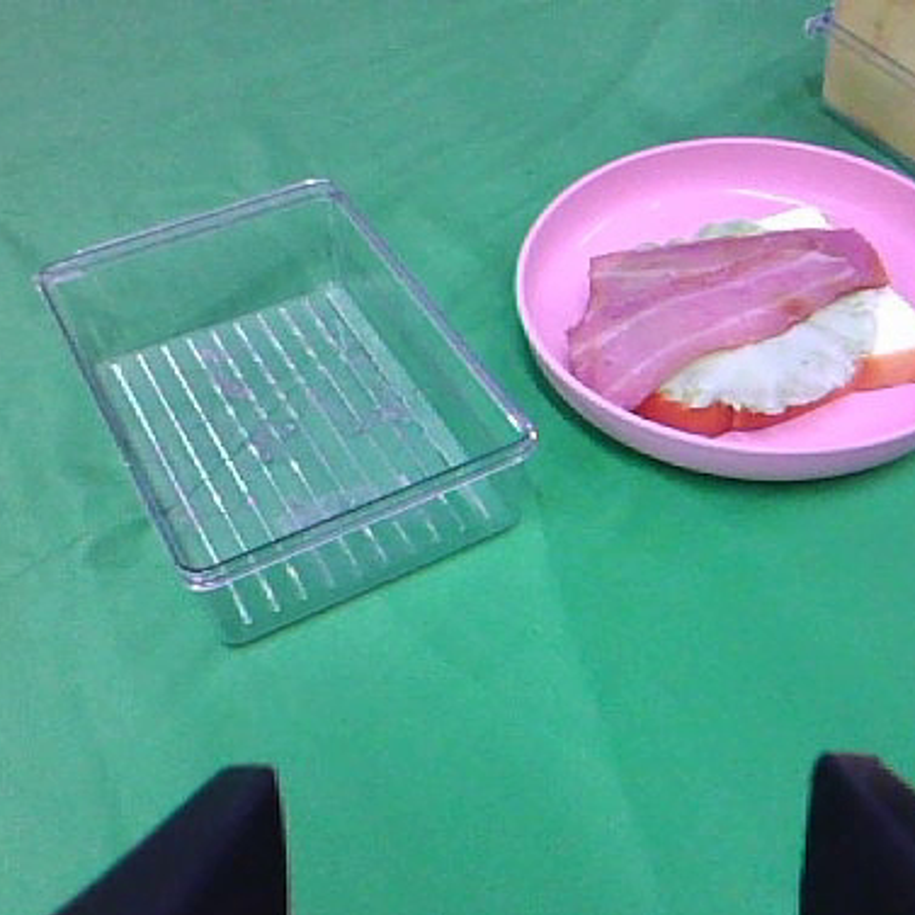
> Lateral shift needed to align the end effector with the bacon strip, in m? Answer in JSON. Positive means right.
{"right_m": 0.061}
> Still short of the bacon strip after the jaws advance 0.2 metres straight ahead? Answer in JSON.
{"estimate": true}
